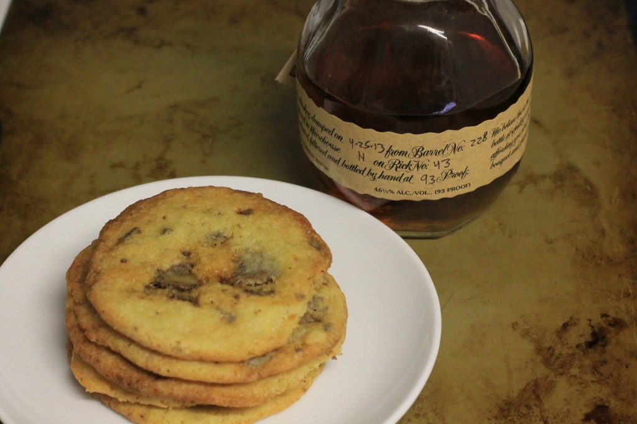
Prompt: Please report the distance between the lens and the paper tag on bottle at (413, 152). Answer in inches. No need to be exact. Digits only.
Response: 19

